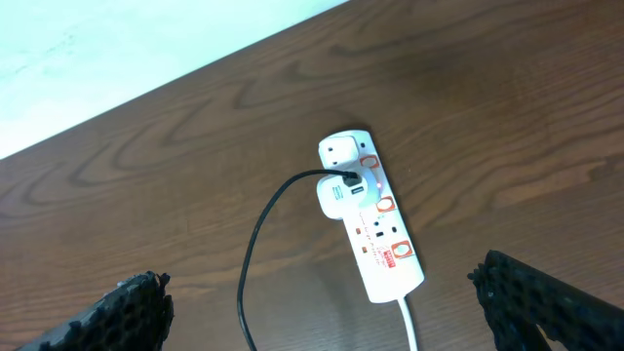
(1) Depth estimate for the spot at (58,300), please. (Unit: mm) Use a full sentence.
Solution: The depth of the spot at (58,300) is 501 mm.
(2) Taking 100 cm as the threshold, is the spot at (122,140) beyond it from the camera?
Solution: no
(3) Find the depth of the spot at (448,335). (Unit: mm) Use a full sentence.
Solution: Along the camera's viewing axis, the spot at (448,335) is 342 mm out.
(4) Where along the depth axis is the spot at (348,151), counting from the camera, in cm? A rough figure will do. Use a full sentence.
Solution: The distance between the lens and the spot at (348,151) is 39 cm.
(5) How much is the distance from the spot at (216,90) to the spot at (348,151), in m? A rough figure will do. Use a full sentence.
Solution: The distance of the spot at (216,90) from the spot at (348,151) is about 0.25 m.
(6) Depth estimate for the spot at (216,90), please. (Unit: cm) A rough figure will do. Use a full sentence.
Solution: Measured from the camera, the spot at (216,90) is 51 cm away.
